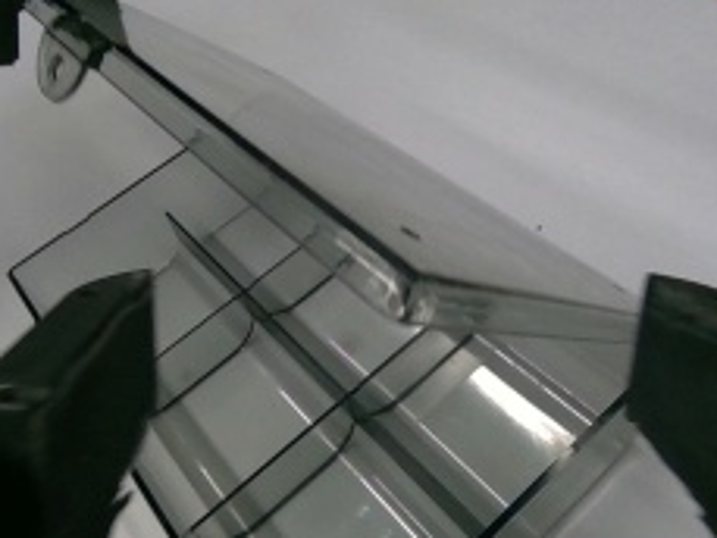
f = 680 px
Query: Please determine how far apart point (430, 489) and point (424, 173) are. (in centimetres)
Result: 13.8 cm.
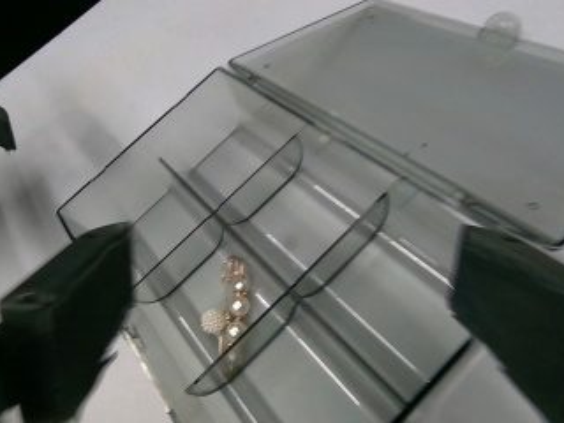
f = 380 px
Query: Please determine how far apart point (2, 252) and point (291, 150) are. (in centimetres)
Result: 22.8 cm.
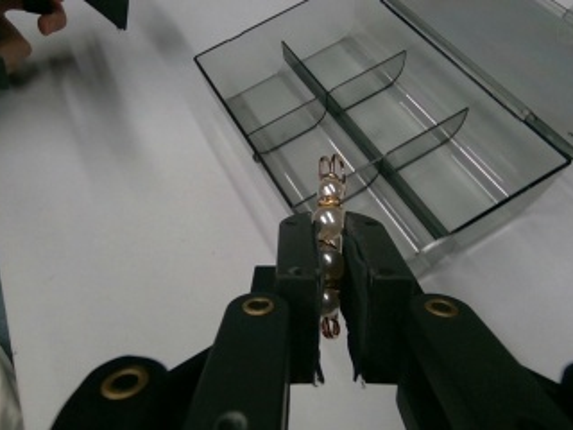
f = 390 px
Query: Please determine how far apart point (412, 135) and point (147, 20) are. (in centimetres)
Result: 26.1 cm.
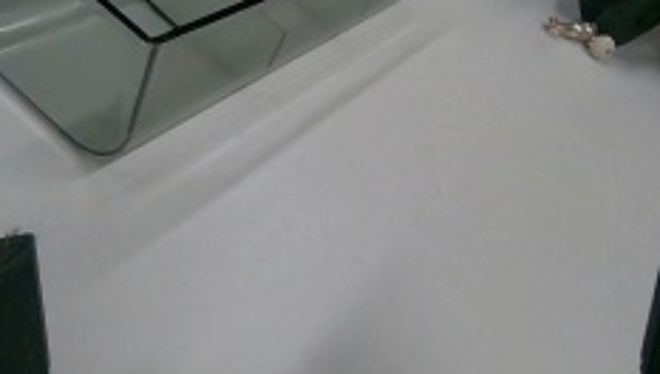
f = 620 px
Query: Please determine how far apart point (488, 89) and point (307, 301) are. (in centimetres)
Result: 15.3 cm.
